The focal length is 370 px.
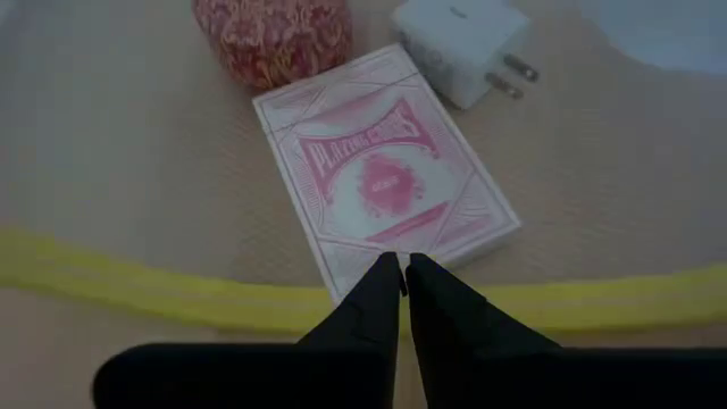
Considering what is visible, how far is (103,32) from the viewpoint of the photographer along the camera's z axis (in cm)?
19.7

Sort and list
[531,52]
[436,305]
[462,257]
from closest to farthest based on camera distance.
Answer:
[436,305] → [462,257] → [531,52]

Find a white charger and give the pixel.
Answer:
(461,46)

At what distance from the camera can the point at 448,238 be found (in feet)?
0.439

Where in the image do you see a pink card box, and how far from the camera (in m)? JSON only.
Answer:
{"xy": [381, 170], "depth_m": 0.148}

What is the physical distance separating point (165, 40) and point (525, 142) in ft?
0.611

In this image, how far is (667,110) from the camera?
0.157 meters

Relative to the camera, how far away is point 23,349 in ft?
0.442

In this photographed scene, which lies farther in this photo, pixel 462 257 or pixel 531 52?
pixel 531 52

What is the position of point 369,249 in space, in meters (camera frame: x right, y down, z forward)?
(0.002, 0.016, 0.134)

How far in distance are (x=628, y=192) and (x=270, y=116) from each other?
149 millimetres

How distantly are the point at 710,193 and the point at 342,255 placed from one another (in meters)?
0.144

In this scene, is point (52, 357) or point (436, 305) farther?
point (52, 357)

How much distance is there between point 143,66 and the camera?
0.186m

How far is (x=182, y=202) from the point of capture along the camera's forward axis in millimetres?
155

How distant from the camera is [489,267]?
13.6 centimetres

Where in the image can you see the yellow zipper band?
(289, 308)

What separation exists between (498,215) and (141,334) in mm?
139

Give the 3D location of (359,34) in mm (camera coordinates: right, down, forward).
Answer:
(-2, -86, 185)

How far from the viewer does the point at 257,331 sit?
130 millimetres
